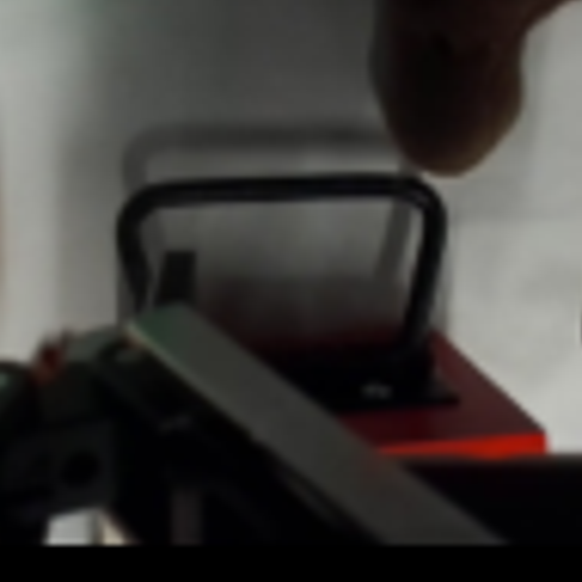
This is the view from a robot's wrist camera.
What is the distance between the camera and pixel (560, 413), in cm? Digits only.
31.1
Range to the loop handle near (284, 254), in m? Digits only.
0.270
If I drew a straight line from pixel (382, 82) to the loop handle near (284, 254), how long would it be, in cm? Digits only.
7.4
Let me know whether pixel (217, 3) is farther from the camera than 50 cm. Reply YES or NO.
NO
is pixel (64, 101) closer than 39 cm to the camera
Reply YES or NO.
YES
